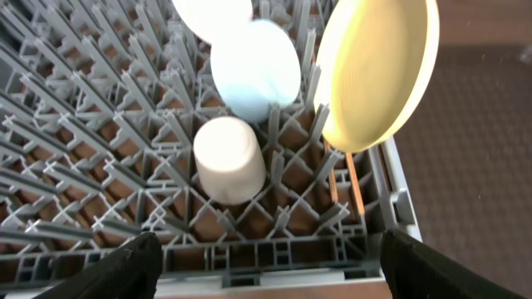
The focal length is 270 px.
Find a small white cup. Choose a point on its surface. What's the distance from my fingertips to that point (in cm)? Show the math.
Where the fingertips would meet: pixel (264, 245), depth ≈ 9.5 cm
Small white cup: pixel (228, 154), depth ≈ 23.9 cm
Forward = object depth - fingertip depth = 23.9 - 9.5 = 14.4 cm
Right of the fingertips ≈ -3.4 cm
Down from the fingertips ≈ -2.9 cm
Distance = √(forward² + right² + down²) = √(14.4² + (-3.4)² + (-2.9)²) = 15.1 cm
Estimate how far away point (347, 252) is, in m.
0.298
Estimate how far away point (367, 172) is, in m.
0.309
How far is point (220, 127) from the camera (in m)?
0.249
